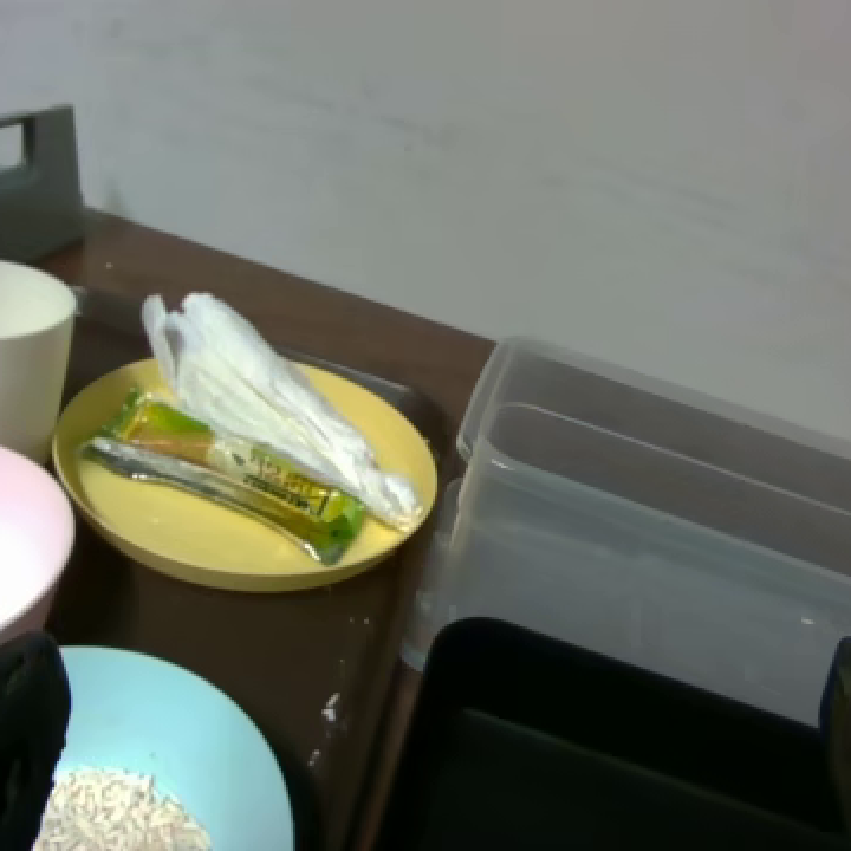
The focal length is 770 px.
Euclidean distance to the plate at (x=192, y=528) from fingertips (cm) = 27.9
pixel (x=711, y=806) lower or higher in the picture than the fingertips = lower
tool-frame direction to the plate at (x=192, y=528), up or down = down
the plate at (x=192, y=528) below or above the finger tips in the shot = above
